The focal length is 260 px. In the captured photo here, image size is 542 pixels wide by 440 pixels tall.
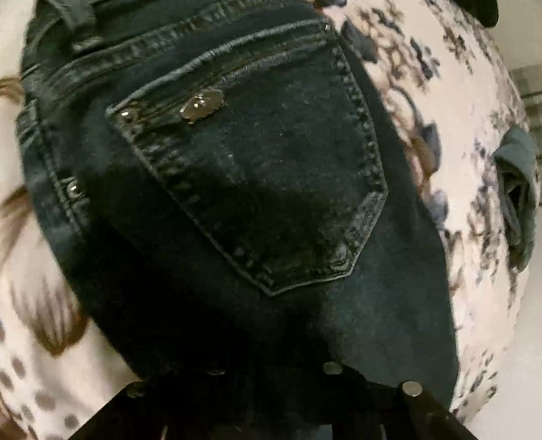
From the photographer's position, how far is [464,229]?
23.5 cm

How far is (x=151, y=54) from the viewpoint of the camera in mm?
78

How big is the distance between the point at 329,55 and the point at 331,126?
0.039 metres

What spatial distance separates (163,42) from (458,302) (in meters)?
0.327

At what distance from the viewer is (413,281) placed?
149mm

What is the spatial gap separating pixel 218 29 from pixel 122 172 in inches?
2.77

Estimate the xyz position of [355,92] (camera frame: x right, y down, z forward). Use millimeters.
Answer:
(43, -66, 117)

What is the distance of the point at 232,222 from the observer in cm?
10.4

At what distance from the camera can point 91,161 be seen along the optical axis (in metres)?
0.082

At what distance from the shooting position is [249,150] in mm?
103

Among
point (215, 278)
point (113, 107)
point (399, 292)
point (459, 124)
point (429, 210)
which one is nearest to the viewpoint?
point (113, 107)

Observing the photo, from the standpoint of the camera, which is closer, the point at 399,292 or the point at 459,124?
the point at 399,292

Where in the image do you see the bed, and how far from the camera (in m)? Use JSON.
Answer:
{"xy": [470, 208], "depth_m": 0.248}

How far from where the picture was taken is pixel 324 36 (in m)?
0.105

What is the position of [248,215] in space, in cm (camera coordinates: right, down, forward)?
(-0.9, -0.2, 10.6)

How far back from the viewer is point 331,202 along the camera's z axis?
0.390ft

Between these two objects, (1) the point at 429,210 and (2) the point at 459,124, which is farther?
(2) the point at 459,124

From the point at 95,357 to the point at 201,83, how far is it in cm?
12.7
